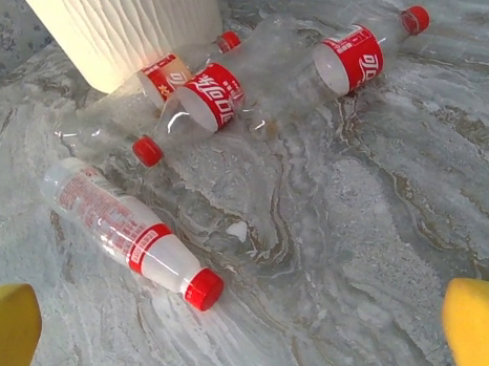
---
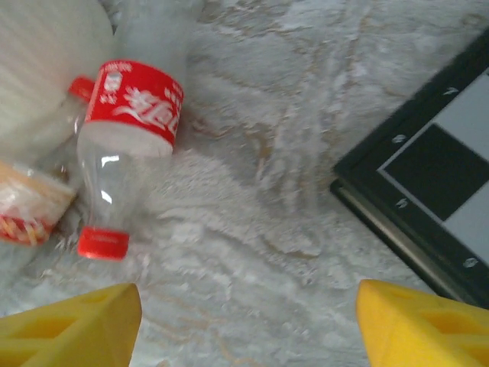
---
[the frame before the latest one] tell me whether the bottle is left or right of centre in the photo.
left
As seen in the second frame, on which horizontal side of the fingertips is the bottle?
left
